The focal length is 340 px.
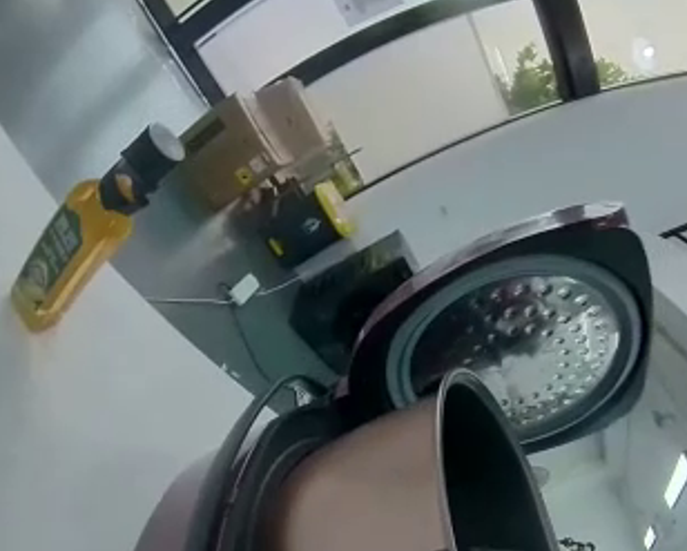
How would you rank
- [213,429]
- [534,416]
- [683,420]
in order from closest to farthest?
[534,416], [213,429], [683,420]

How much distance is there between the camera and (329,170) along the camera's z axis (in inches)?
105.17

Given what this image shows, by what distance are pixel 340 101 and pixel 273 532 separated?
281.8 cm

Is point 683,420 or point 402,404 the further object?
point 683,420

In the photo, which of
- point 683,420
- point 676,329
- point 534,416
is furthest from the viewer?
point 683,420

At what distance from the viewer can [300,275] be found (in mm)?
2655

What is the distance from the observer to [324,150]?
2492 millimetres

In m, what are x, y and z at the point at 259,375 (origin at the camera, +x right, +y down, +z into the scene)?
(-0.428, 0.472, 1.673)

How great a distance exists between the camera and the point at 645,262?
177 mm

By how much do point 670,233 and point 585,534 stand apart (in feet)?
16.347

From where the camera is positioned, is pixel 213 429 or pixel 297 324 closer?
pixel 213 429

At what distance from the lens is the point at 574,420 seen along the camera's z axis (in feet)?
0.884

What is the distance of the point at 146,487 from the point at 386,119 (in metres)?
2.737

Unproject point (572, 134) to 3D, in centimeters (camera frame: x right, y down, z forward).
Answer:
(161.6, -119.7, 224.2)

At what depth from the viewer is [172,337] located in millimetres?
432

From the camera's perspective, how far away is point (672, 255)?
1.827 metres

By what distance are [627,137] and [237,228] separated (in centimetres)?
292.8

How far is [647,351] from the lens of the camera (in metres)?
0.212

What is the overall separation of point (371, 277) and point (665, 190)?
2694 mm

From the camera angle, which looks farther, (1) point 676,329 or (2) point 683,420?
(2) point 683,420

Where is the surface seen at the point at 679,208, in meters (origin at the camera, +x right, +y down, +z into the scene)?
(2.891, -0.875, 2.199)

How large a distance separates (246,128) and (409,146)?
1276mm

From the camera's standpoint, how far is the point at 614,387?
0.240m
